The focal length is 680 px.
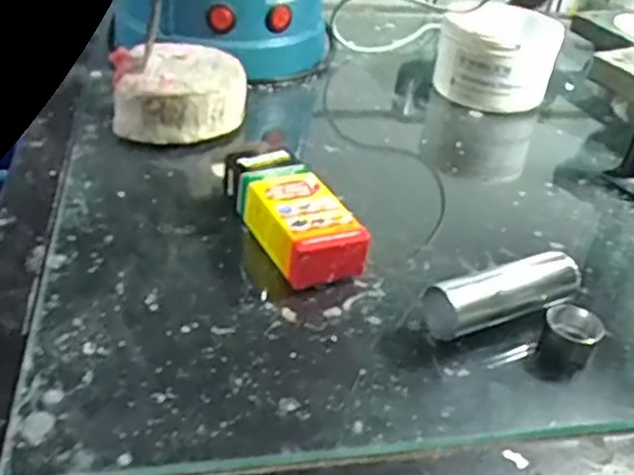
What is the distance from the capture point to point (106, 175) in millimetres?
402

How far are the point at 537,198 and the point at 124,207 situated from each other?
0.820 feet

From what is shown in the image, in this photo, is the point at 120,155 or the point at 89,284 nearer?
the point at 89,284

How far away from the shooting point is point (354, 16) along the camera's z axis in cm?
72.2

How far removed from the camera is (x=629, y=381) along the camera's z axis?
295 millimetres

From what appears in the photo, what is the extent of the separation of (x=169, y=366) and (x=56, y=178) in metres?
0.174

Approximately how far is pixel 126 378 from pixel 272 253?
10.1 cm

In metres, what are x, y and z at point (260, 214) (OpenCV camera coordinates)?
(-0.029, -0.012, 0.348)

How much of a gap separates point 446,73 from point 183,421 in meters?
0.381

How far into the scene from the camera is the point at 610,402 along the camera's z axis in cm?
28.5

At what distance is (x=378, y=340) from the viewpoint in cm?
30.6

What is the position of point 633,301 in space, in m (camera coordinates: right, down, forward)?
(0.160, 0.032, 0.341)

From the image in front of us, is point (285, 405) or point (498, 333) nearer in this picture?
point (285, 405)

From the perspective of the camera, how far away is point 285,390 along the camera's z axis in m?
0.275

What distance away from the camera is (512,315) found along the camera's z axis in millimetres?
312

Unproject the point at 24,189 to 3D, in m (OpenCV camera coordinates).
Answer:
(-0.167, -0.028, 0.385)

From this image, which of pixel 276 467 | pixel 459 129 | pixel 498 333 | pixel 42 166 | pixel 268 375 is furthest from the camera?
pixel 459 129

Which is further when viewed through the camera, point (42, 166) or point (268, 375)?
point (42, 166)

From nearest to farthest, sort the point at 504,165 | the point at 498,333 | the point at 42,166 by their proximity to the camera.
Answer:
the point at 498,333
the point at 42,166
the point at 504,165

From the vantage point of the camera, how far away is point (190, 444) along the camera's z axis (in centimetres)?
24.8

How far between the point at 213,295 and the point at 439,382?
11.2cm

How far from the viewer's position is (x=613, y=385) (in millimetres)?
292

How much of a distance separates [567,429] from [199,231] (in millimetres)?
204
